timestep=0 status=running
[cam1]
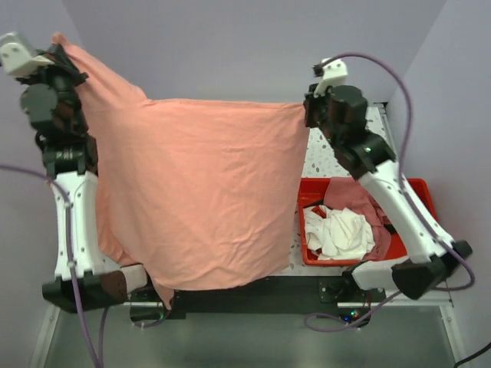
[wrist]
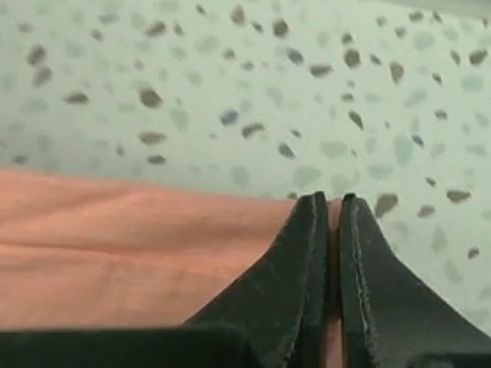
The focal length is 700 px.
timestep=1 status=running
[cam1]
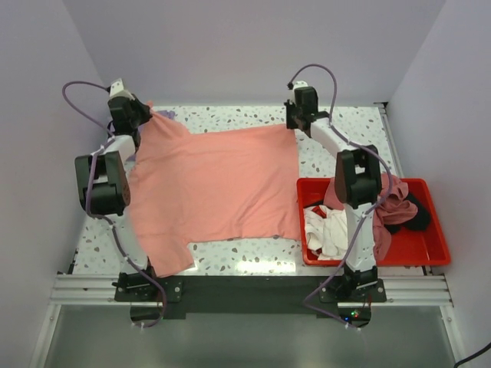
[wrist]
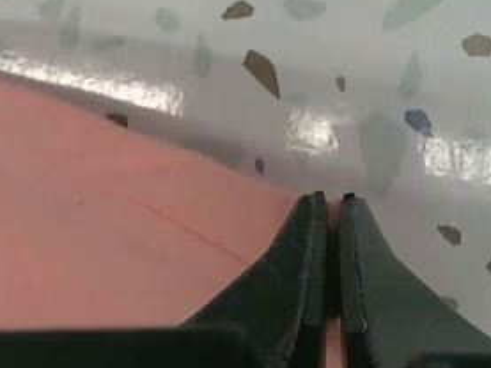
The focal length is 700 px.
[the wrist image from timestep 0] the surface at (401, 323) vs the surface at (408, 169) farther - The surface at (408, 169).
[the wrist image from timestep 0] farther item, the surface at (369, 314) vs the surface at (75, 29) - The surface at (75, 29).
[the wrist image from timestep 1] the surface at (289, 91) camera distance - 23.0 centimetres.
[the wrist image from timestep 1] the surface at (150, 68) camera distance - 23.9 centimetres.
